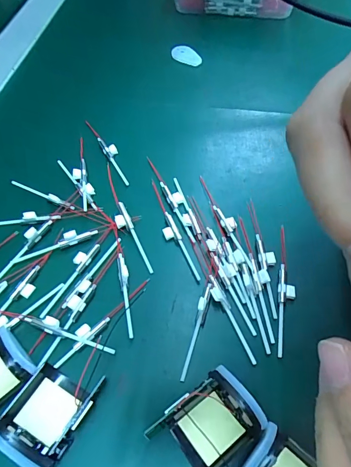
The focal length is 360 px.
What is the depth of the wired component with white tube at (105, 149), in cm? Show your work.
Edges: (87, 121), (128, 186)
Real size ~ 6.5 cm
Size in pixels = sqrt((128 - 87)**2 + (186 - 121)**2) = 77 px
Depth = focal length * real size / size in pixels = 360 * 6.5 / 77 = 30.4 cm
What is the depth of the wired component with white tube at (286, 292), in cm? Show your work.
Edges: (282, 226), (281, 358)
Real size ~ 8.5 cm
Size in pixels = sqrt((282 - 281)**2 + (358 - 226)**2) = 132 px
Depth = focal length * real size / size in pixels = 360 * 8.5 / 132 = 23.2 cm
